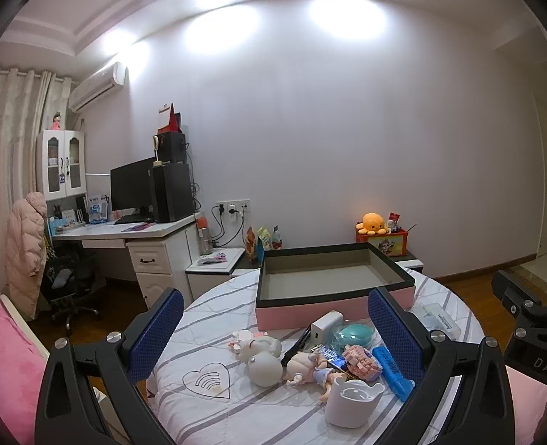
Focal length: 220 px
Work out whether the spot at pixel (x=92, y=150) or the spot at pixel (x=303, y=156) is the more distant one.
The spot at pixel (x=92, y=150).
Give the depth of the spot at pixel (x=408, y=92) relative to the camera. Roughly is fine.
1.2m.
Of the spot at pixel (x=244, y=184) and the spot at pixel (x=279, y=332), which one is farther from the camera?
The spot at pixel (x=244, y=184).
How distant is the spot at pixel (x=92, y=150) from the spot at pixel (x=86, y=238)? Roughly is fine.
1.1m.
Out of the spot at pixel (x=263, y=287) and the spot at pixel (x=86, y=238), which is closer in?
The spot at pixel (x=263, y=287).
